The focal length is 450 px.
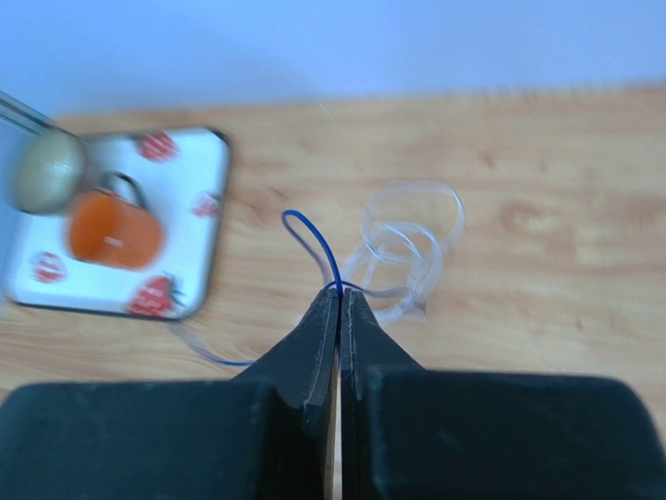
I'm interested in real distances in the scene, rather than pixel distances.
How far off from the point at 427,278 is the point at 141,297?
380mm

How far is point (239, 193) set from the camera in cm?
59.4

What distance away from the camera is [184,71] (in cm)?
56.9

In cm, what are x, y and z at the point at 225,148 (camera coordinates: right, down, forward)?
(-14.5, -13.7, 60.6)

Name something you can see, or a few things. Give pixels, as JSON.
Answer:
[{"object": "thin blue cable", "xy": [327, 249]}]

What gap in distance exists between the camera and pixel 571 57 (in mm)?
441

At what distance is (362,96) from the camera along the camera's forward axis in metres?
0.57

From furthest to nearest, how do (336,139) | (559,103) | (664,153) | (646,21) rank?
(336,139)
(559,103)
(664,153)
(646,21)

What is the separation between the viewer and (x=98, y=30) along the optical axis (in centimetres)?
51.0

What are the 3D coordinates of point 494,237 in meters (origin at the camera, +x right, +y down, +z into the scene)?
(0.173, -0.013, 0.475)

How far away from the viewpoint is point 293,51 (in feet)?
1.62

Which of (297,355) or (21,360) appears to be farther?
(21,360)

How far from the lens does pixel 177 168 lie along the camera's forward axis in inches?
24.97

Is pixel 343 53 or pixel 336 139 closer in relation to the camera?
pixel 343 53

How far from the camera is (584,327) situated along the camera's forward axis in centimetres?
42.7

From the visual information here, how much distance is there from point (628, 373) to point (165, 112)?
67.2 centimetres

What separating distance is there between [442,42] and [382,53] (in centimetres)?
6.5

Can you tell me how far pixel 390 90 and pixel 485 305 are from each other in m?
0.28
